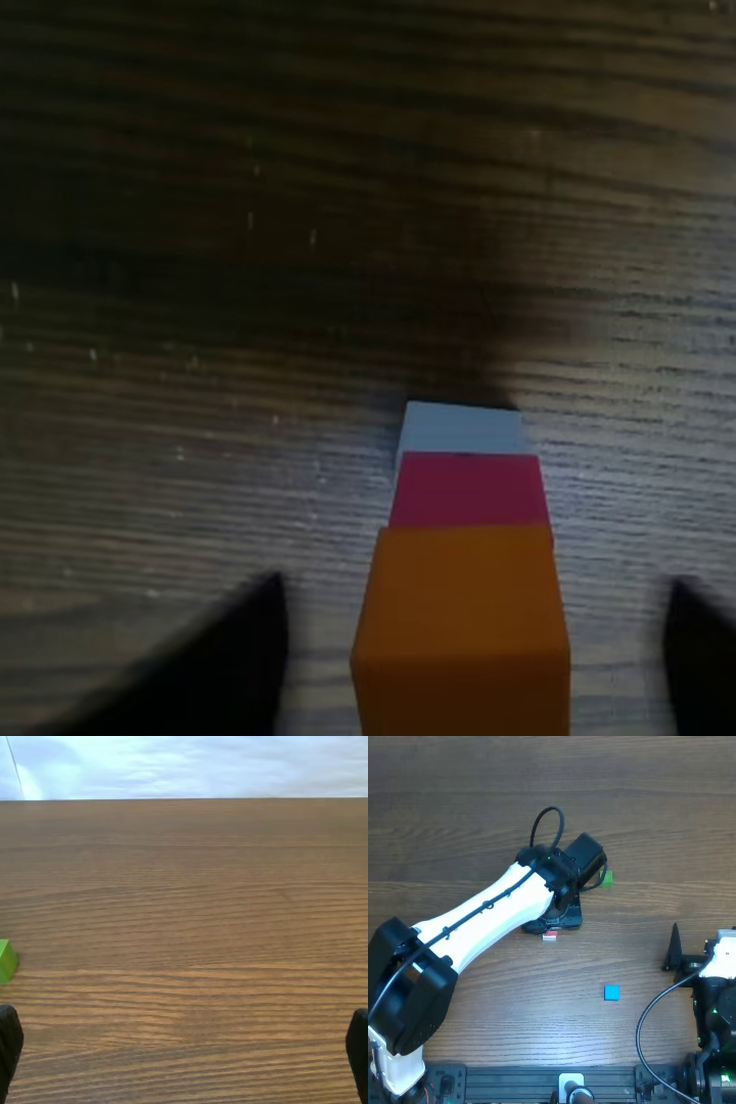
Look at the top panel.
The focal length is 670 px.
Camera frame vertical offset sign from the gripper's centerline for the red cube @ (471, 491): Up.
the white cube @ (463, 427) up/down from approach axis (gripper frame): Up: 0.2 cm.
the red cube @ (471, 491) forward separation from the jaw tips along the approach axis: 1.6 cm.
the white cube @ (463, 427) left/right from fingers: Left: 0.4 cm.
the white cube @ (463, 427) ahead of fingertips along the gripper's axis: 4.8 cm.
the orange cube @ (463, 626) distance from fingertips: 1.9 cm.
